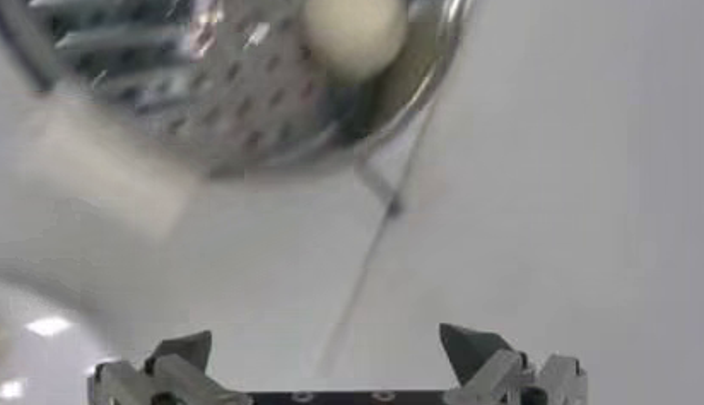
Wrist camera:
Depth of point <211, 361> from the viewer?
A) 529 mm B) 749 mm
A) 529 mm
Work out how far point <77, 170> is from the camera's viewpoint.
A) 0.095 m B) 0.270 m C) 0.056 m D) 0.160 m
B) 0.270 m
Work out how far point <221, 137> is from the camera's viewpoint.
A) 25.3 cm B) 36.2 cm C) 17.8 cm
B) 36.2 cm
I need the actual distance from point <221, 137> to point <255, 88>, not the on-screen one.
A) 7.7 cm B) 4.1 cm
B) 4.1 cm
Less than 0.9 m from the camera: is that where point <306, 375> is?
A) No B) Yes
B) Yes
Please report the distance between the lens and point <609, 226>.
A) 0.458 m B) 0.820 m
A) 0.458 m
